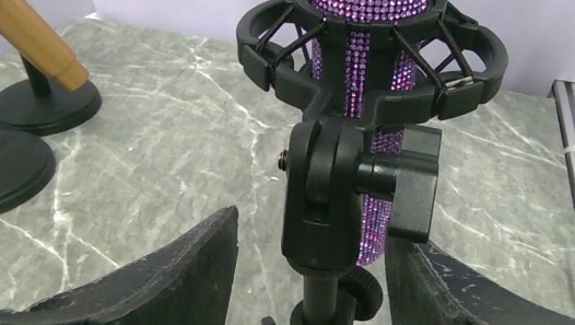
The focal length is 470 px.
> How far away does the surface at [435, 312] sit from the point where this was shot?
78 mm
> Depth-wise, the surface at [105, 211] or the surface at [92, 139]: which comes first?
the surface at [105, 211]
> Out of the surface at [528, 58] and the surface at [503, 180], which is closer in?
the surface at [503, 180]
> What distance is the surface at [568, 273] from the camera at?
360 mm
